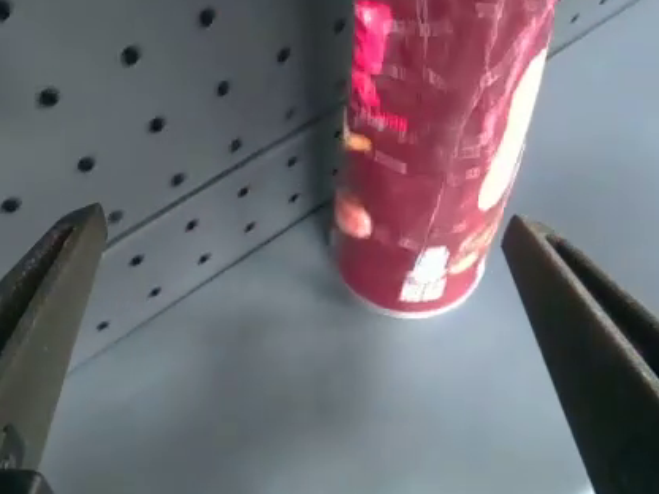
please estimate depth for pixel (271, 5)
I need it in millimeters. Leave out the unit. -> 159
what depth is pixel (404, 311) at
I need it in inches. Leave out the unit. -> 8.6
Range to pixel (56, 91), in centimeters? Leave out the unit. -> 12.8
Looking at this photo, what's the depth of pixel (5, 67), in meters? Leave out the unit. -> 0.115
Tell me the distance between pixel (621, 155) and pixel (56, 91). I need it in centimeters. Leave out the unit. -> 27.1
